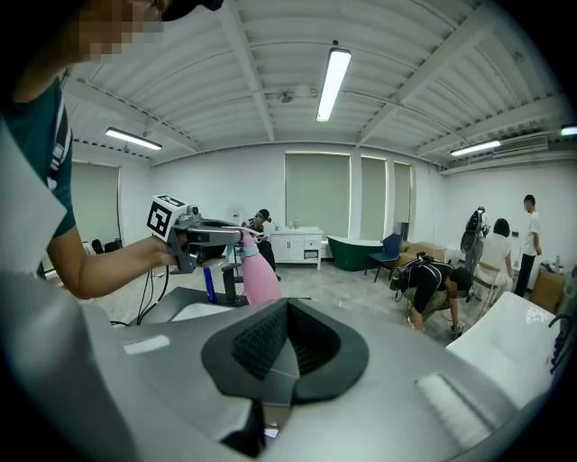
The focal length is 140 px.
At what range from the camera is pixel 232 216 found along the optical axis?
3009mm

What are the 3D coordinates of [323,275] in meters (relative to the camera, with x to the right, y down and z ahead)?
(0.703, 0.905, 2.567)

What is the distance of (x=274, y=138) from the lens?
269.9cm

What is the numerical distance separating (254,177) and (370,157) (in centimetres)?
298.9

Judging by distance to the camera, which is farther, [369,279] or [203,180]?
[203,180]

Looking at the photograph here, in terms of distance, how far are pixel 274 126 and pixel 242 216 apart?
218.9 centimetres

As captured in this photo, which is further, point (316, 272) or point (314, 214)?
point (314, 214)

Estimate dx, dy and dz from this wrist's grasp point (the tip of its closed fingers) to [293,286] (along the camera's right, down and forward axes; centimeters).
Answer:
(10.6, 90.5, 209.7)

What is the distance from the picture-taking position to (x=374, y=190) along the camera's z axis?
10.229ft

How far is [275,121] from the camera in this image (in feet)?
7.448

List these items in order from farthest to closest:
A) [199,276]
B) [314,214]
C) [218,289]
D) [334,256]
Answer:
[314,214]
[334,256]
[199,276]
[218,289]

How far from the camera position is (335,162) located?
3.089m

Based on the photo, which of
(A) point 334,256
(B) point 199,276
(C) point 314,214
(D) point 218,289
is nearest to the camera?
(D) point 218,289

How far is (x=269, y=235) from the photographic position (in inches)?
110.02

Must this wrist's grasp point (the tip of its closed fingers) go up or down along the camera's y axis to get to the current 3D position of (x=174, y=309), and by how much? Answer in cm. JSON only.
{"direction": "down", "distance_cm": 35.8}

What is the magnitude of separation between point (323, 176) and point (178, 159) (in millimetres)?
4113

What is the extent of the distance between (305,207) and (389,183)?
2.364m

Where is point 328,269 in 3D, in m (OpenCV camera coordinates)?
(0.888, 0.855, 2.820)

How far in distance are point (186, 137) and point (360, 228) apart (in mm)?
4751

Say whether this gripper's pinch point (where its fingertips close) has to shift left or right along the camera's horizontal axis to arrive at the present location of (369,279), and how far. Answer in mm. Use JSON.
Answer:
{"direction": "right", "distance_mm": 1579}

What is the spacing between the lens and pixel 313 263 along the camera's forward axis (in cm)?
311.7

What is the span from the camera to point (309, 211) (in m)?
3.329

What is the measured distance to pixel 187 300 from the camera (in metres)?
0.616

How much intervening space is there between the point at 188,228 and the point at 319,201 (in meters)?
3.274

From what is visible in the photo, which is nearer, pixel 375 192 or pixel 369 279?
pixel 369 279

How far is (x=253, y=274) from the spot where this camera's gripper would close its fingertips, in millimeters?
199

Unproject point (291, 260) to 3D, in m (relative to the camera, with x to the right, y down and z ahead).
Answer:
(0.086, 0.648, 2.849)
